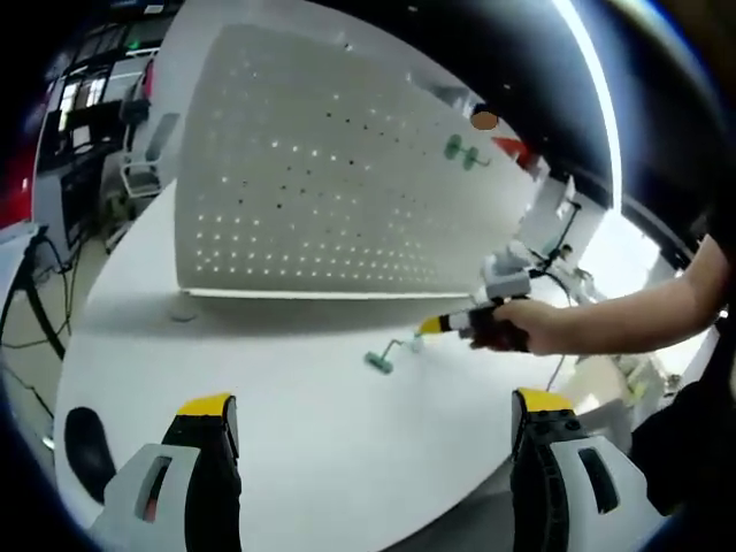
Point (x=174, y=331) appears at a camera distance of 24 centimetres.
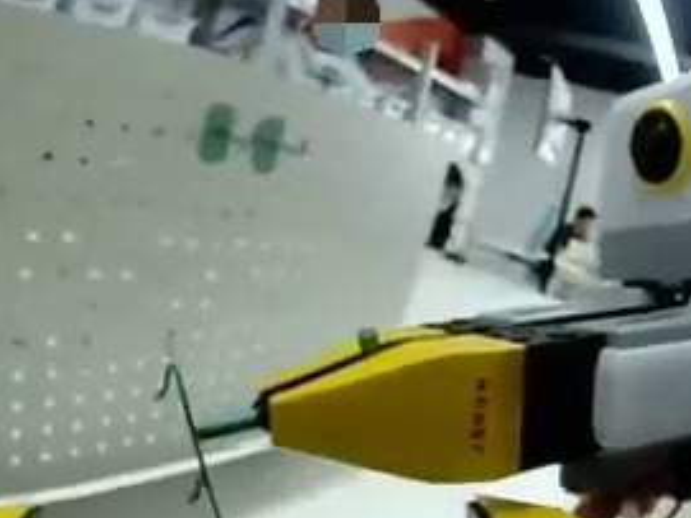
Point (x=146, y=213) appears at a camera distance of 36 centimetres.
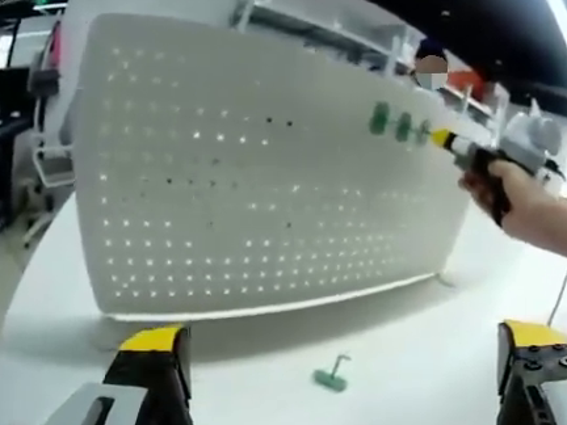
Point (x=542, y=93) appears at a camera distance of 295 centimetres.
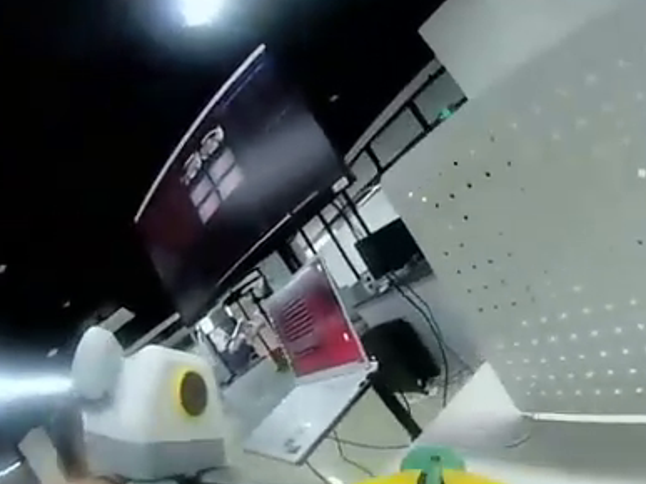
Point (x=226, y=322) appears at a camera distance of 524 centimetres.
